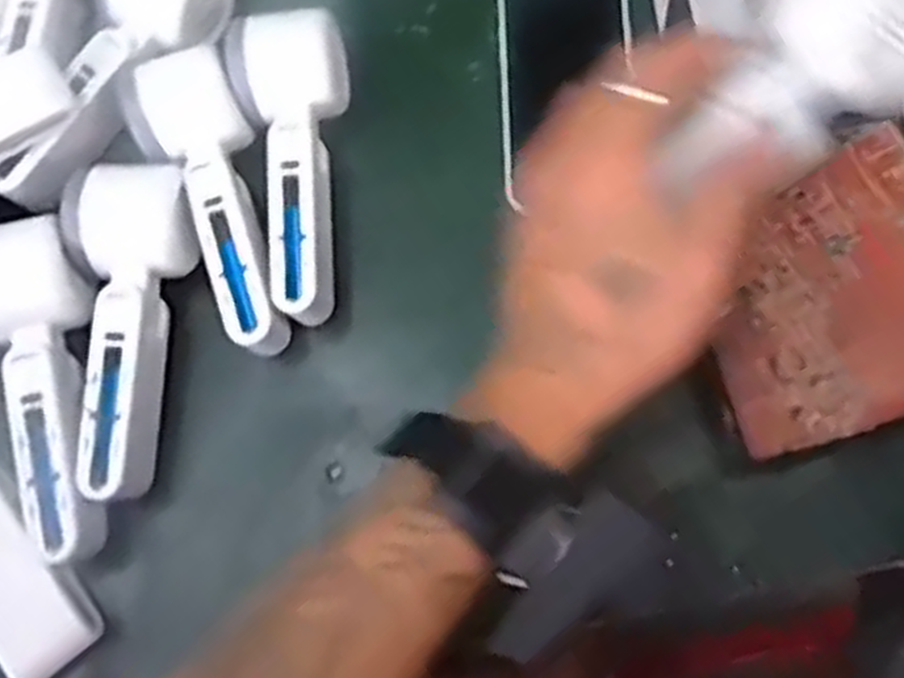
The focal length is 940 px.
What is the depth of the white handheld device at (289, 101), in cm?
50.1
